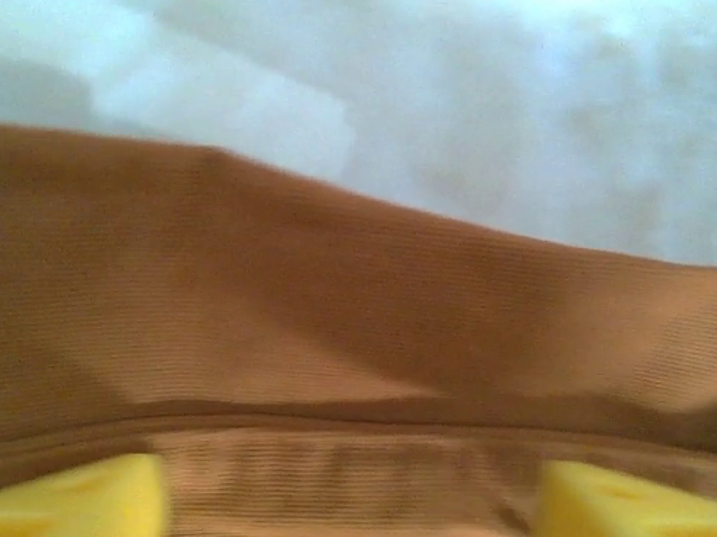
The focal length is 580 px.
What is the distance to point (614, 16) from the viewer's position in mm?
144

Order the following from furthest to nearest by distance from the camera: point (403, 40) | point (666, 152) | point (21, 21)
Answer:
point (666, 152) > point (403, 40) > point (21, 21)

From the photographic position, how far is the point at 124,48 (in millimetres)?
87

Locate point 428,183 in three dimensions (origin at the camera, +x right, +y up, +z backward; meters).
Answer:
(0.015, 0.018, -0.122)

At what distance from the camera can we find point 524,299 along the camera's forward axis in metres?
0.110

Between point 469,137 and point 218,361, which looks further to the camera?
point 469,137

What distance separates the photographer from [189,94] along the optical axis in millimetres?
93

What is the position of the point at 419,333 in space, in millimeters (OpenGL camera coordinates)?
(11, -12, -104)

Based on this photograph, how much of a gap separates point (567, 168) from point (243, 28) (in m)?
0.088

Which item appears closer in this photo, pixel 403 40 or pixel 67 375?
pixel 67 375

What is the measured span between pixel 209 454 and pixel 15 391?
30 mm

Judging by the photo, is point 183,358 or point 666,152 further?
point 666,152

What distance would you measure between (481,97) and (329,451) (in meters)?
0.081

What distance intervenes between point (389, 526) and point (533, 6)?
0.113m

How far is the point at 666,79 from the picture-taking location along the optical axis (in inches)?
6.28

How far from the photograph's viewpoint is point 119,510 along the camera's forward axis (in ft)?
0.254

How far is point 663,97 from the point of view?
0.161 metres

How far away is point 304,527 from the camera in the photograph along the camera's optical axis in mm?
96

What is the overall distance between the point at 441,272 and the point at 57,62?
6.9 centimetres

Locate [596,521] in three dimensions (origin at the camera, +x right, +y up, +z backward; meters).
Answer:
(0.031, -0.034, -0.075)

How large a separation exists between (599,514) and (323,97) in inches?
3.16

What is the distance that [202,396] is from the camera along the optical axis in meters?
0.091

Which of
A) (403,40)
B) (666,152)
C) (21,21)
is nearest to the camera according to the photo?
(21,21)
